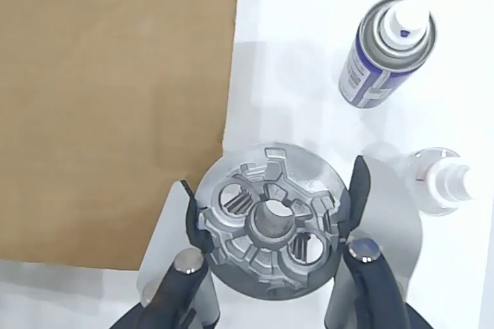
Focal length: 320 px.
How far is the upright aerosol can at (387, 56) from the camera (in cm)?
18.1
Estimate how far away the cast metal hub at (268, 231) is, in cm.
11.4
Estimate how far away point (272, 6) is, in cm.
27.1
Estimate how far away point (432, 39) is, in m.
0.168
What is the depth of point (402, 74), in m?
0.178
